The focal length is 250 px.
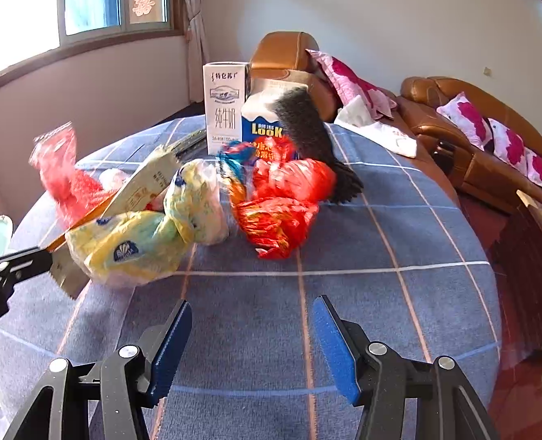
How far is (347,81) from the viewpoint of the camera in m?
1.13

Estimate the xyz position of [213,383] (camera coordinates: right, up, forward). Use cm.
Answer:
(-3.3, -9.8, 12.5)

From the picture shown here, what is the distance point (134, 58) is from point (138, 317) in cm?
193.0

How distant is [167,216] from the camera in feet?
0.55

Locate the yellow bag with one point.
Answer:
(137, 244)

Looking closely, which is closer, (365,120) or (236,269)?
(236,269)

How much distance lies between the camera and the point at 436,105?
1.62m

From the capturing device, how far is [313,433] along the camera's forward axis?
10.2 centimetres

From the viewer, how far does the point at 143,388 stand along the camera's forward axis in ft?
0.18

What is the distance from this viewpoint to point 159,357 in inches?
2.60

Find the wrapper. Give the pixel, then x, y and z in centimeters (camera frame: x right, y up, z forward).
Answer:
(137, 191), at (-10.5, 2.4, 18.0)

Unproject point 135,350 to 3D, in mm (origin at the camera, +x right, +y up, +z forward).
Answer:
(-43, -42, 65)

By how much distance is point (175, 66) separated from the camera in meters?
1.83

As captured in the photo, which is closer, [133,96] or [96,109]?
[96,109]

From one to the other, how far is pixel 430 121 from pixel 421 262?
1.62 metres

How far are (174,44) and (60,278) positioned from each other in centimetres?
233.6

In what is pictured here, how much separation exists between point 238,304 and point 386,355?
0.397 ft

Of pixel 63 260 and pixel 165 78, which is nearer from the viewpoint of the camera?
pixel 63 260

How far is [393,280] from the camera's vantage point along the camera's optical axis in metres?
0.19
